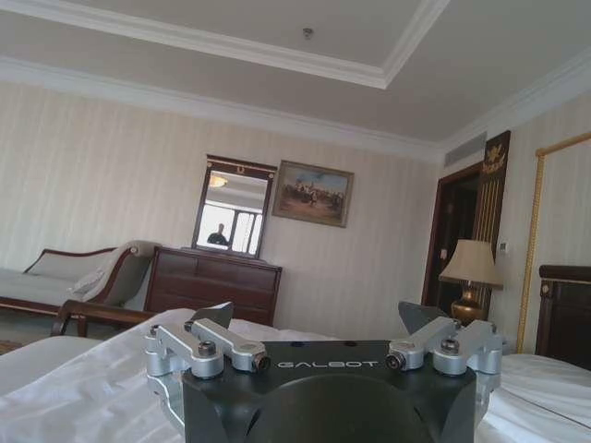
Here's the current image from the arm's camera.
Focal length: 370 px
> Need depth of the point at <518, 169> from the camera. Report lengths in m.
2.63
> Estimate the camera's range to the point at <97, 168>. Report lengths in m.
3.62
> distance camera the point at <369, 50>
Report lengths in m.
2.69
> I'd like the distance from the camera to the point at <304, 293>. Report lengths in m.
3.71
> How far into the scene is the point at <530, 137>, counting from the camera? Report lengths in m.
2.57
